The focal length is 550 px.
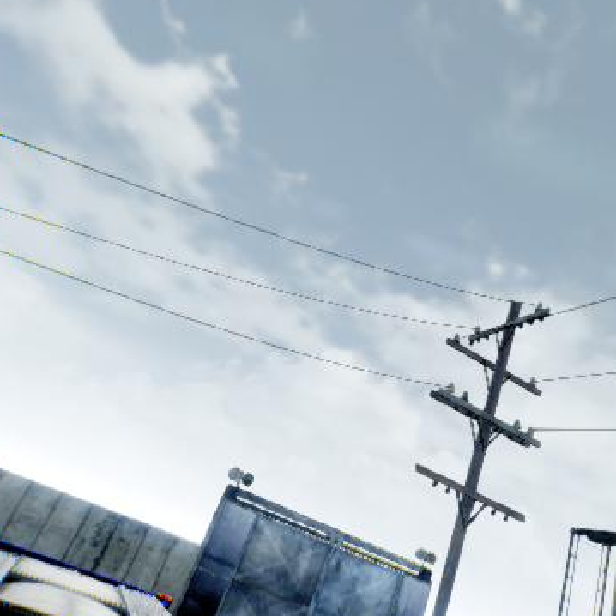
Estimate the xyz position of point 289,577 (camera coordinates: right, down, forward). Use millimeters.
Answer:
(-625, 12264, 25368)

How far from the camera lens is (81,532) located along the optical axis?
23270mm

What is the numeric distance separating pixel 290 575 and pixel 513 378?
62.6 ft

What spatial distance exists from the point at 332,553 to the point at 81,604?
22241 mm

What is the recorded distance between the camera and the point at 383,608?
26.5m

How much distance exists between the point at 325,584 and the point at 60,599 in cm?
2245

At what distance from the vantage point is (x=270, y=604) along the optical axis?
24.8 meters

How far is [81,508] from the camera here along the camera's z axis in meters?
23.5

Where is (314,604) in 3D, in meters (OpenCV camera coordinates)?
(0.55, 13.63, 25.45)

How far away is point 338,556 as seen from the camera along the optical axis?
1040 inches

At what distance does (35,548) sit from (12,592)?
19371 millimetres

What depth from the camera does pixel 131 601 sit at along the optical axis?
7.42 meters

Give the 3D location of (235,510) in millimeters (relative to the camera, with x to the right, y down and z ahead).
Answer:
(-3000, 9103, 25313)

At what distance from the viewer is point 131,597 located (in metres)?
7.68

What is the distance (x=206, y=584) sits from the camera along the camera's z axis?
24.1 metres

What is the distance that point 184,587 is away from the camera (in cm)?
2384
